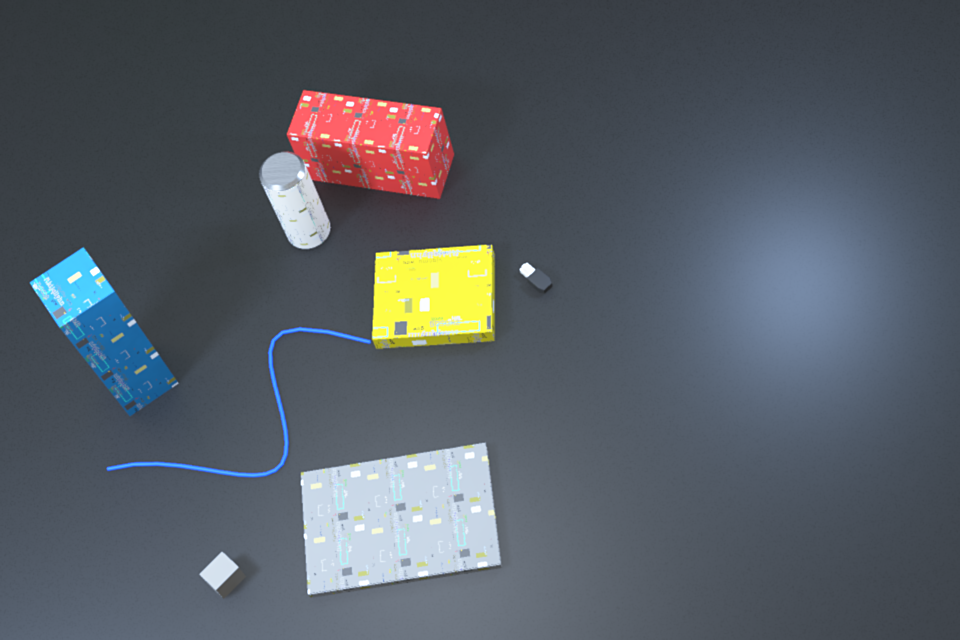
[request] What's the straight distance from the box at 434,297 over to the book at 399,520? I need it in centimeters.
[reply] approx. 27 centimeters
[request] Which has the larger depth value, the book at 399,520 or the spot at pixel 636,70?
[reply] the spot at pixel 636,70
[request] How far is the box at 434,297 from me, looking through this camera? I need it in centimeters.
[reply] approx. 180 centimeters
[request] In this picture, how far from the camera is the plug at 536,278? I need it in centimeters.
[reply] approx. 181 centimeters
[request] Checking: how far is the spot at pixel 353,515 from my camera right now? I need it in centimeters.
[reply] approx. 170 centimeters
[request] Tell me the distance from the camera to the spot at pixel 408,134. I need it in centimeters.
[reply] approx. 183 centimeters
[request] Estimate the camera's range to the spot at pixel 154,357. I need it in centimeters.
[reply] approx. 176 centimeters
